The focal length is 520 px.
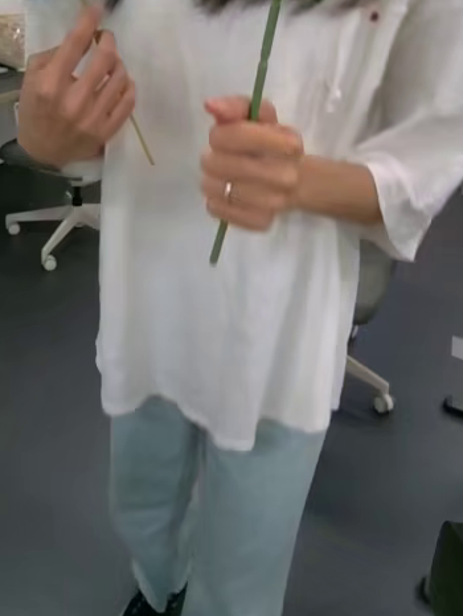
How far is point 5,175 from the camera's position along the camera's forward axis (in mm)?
2929

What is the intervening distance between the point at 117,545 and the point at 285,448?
869mm

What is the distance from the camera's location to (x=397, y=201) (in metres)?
0.401

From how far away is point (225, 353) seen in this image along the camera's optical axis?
516 mm

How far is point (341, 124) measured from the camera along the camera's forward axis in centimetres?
41.2

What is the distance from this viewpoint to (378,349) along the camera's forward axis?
6.711ft

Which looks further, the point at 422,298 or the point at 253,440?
the point at 422,298

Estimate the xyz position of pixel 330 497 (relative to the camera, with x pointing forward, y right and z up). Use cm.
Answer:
(146.8, 26.7, -51.8)

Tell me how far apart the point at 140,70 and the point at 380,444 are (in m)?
1.473

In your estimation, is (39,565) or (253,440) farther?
(39,565)

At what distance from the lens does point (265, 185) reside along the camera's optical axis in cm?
33.5

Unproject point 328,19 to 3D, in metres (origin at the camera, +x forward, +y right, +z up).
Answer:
(0.376, 0.071, 0.212)

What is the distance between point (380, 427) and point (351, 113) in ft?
4.777

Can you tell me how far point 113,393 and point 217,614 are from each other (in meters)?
0.364

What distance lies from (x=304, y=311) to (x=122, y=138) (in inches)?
9.02

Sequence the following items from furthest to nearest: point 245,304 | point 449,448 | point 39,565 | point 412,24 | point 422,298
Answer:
point 422,298 > point 449,448 > point 39,565 > point 245,304 > point 412,24

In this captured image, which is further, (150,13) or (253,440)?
(253,440)

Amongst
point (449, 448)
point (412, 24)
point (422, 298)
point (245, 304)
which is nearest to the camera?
point (412, 24)

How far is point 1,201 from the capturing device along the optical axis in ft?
8.702

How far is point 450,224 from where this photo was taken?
10.109 feet

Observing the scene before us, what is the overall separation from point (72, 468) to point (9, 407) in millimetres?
307

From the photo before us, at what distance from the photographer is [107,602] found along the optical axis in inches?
45.93

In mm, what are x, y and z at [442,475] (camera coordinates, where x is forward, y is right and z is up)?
(1580, 611, -486)
